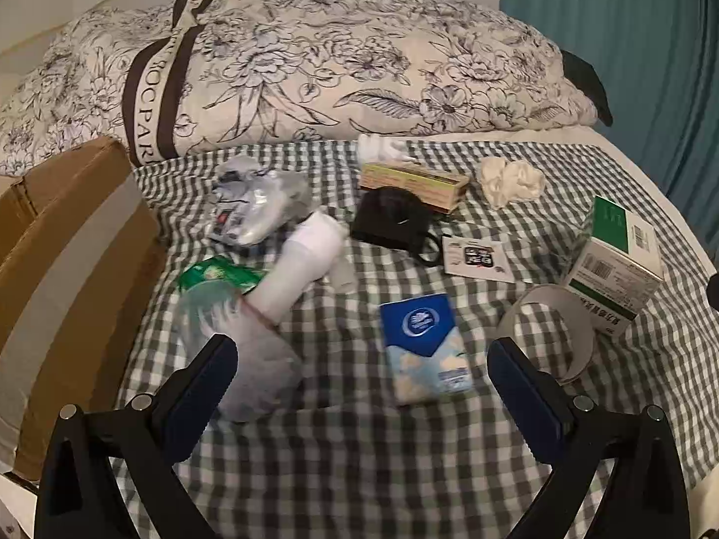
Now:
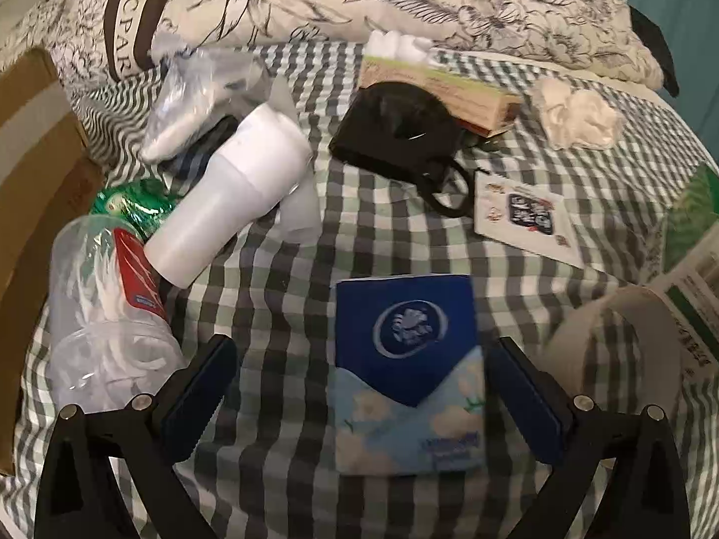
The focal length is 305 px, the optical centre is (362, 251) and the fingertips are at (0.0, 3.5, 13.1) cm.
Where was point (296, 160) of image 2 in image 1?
[339, 242]
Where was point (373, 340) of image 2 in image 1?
[403, 329]
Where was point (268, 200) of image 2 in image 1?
[326, 269]
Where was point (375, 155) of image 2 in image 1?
[379, 234]
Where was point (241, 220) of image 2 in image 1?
[308, 282]
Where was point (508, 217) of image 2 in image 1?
[465, 261]
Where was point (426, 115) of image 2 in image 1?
[408, 205]
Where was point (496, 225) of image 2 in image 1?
[458, 267]
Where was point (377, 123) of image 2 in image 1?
[378, 212]
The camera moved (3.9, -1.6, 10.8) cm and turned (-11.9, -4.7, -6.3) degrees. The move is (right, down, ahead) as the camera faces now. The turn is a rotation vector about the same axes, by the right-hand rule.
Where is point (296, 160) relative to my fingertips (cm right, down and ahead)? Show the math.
Same point in image 1: (339, 242)
Lens distortion: small
Corrected for the turn = (339, 242) rotated by (11.9, 4.7, 6.3) degrees = (369, 176)
Disparity in x = 369 - 296 = 73 px
Pixels from centre = 369 - 362 = 7 px
Depth = (focal length * move right - pixels from centre * move ahead) / disparity = (305 * 3.9 - 7 * 10.8) / 73 = (1189.5 - 75.6) / 73 = 1113.9 / 73 = 15.3 cm
Right of the camera ≈ -3.4 cm
Down from the camera ≈ -4.8 cm
Offset = (right, down, depth) - fingertips = (-3.4, -4.8, 15.3) - (0.0, 3.5, 13.1) = (-3.4, -8.3, 2.2) cm
Would the fingertips close on that exact spot? no
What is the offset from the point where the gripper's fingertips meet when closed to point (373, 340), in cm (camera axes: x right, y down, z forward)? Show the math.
Same point in image 1: (403, 329)
Lens distortion: small
Corrected for the turn = (403, 329) rotated by (11.9, 4.7, 6.3) degrees = (422, 270)
Disparity in y = 270 - 340 = -70 px
Pixels from centre = 270 - 251 = 19 px
Depth = (focal length * move down - pixels from centre * move ahead) / disparity = (305 * (-1.6) - 19 * 10.8) / (-70) = (-488 - 205.2) / (-70) = -693.2 / (-70) = 9.9 cm
Right of the camera = (x - centre x) * depth / focal length = (373 - 362) * 9.9 / 305 = 0.4 cm
Down from the camera = (y - centre y) * depth / focal length = (340 - 251) * 9.9 / 305 = 2.9 cm
Offset = (right, down, depth) - fingertips = (0.4, 2.9, 9.9) - (0.0, 3.5, 13.1) = (0.4, -0.6, -3.2) cm
Would the fingertips close on that exact spot? maybe
